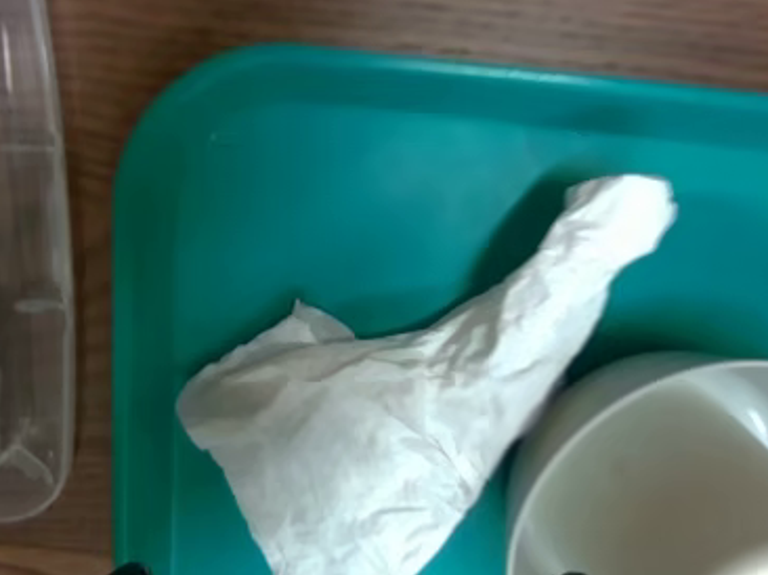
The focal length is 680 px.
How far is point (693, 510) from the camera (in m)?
0.17
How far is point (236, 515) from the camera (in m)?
0.24
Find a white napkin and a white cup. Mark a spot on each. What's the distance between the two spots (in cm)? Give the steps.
White napkin: at (357, 431), depth ~ 21.0 cm
White cup: at (716, 485), depth ~ 16.9 cm
Gap across the image ~ 9.0 cm
Depth gap = 21.0 - 16.9 = 4.1 cm
Straight-line distance = sqrt(gap across the image**2 + depth gap**2) = sqrt(9.0**2 + 4.1**2) = 9.9 cm
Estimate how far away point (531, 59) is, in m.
0.20
